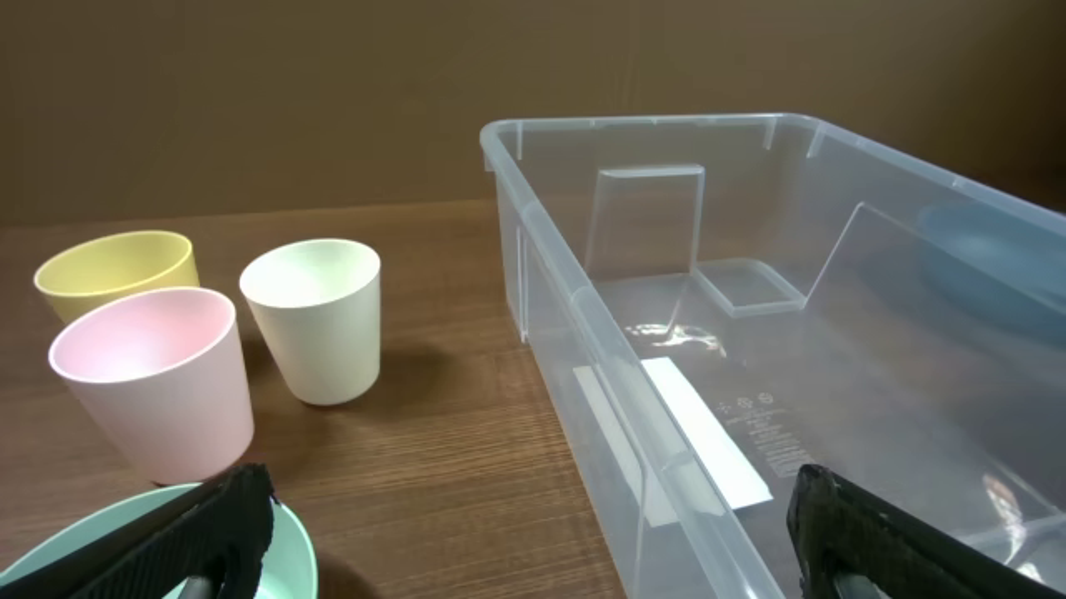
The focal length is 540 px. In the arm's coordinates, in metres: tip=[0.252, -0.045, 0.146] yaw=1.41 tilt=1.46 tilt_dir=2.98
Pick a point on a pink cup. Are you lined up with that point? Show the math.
Pink cup: at (145, 356)
Going straight down, the gripper lands: below the image
Offset right in the image: about -0.200 m
Offset up in the image: about 0.160 m
Image right, in the arm's axes = (cos(yaw), sin(yaw)) = (cos(1.41), sin(1.41)) = (0.160, 0.987)
Image up, in the arm's axes = (-sin(yaw), cos(yaw)) = (-0.987, 0.160)
Move = offset right * image right + offset up * image up = -0.200 * (0.160, 0.987) + 0.160 * (-0.987, 0.160) = (-0.190, -0.172) m
New position = tip + move = (0.252, -0.045) + (-0.190, -0.172) = (0.062, -0.217) m
Length of the move = sqrt((-0.190)^2 + (-0.172)^2) = 0.256 m
Lined up (within 0.02 m)? 0.256 >= 0.02, so no
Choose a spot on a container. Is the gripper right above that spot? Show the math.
Container: at (787, 297)
Going straight down, the gripper lands: below the image
Offset right in the image: about 0.218 m
Offset up in the image: about 0.322 m
Image right, in the arm's axes = (cos(yaw), sin(yaw)) = (cos(1.41), sin(1.41)) = (0.160, 0.987)
Image up, in the arm's axes = (-sin(yaw), cos(yaw)) = (-0.987, 0.160)
Move = offset right * image right + offset up * image up = 0.218 * (0.160, 0.987) + 0.322 * (-0.987, 0.160) = (-0.283, 0.267) m
New position = tip + move = (0.252, -0.045) + (-0.283, 0.267) = (-0.031, 0.222) m
Length of the move = sqrt((-0.283)^2 + 0.267^2) = 0.389 m
Lined up (within 0.02 m)? 0.389 >= 0.02, so no
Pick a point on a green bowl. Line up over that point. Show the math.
Green bowl: at (290, 568)
Going straight down, the gripper lands: below the image
Offset right in the image: about -0.096 m
Offset up in the image: about 0.066 m
Image right, in the arm's axes = (cos(yaw), sin(yaw)) = (cos(1.41), sin(1.41)) = (0.160, 0.987)
Image up, in the arm's axes = (-sin(yaw), cos(yaw)) = (-0.987, 0.160)
Move = offset right * image right + offset up * image up = -0.096 * (0.160, 0.987) + 0.066 * (-0.987, 0.160) = (-0.081, -0.084) m
New position = tip + move = (0.252, -0.045) + (-0.081, -0.084) = (0.171, -0.129) m
Length of the move = sqrt((-0.081)^2 + (-0.084)^2) = 0.117 m
Lined up before the move (within 0.02 m)? 0.117 >= 0.02, so no
